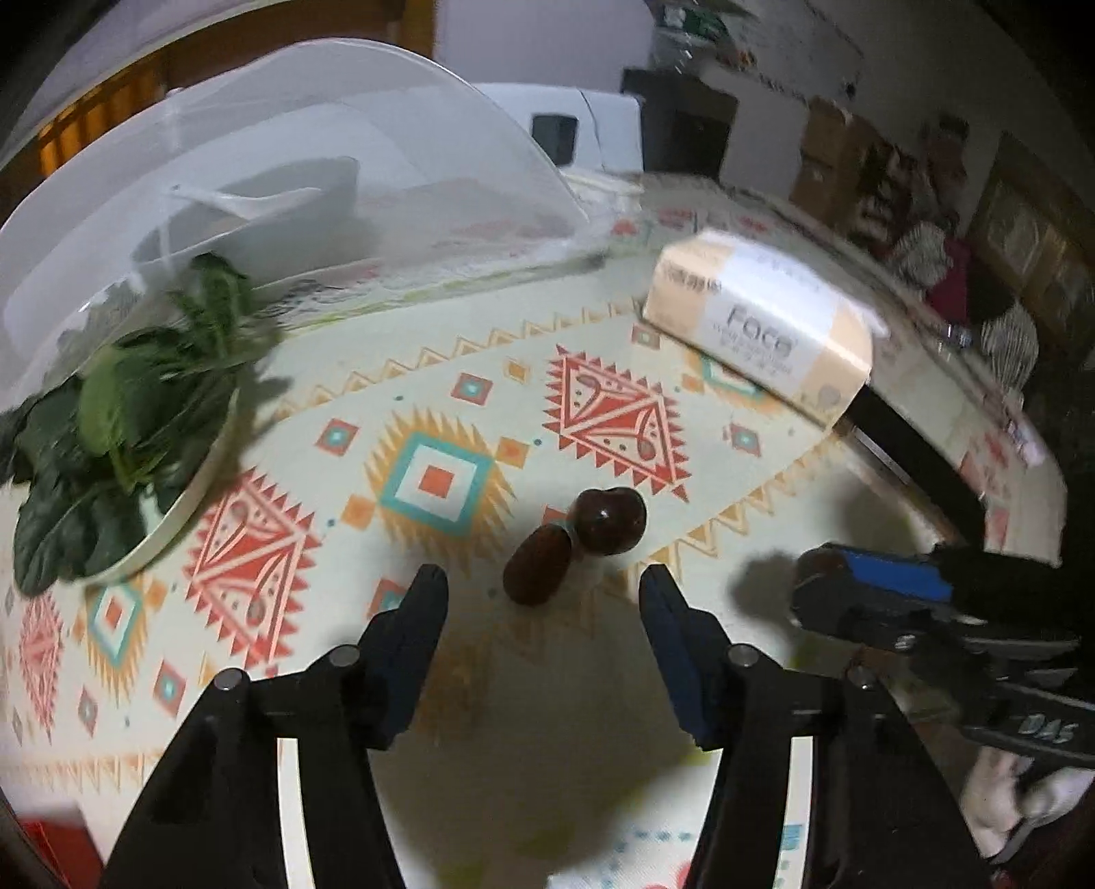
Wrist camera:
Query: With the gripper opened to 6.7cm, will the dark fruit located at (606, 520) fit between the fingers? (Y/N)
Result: Y
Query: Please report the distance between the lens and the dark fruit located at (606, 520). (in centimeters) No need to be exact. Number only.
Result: 15
